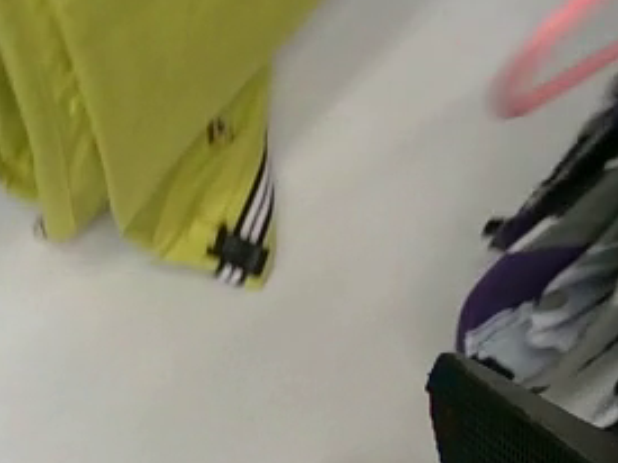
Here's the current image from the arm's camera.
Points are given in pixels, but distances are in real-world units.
Operator: Measure how far the spot at (248, 37) and the spot at (448, 347) are from each other. Roughly is fine.
Robot: 212 mm
Operator: please estimate depth for the spot at (174, 225)
Roughly is fine.
Robot: 499 mm
Operator: Tell me the distance between the camera and the spot at (448, 347). Roughly is fine.
Robot: 512 mm
Operator: Tell me the distance from the viewpoint to the spot at (430, 223). Roughly is fine.
Robot: 551 mm
Operator: Depth to the spot at (553, 378), please. Roughly is fine.
Robot: 400 mm
Operator: How far away from the viewer does the spot at (55, 180) sit? Roughly is fine.
Robot: 375 mm
